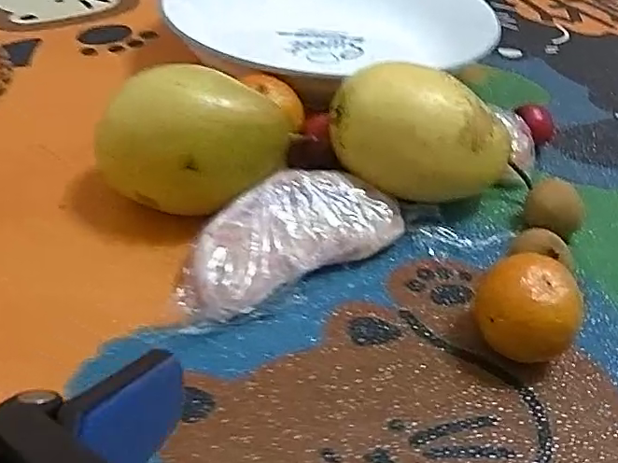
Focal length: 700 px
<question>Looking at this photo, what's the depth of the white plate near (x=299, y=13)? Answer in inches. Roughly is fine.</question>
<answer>18 in.</answer>
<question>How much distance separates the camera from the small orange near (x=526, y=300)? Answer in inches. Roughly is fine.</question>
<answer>9 in.</answer>
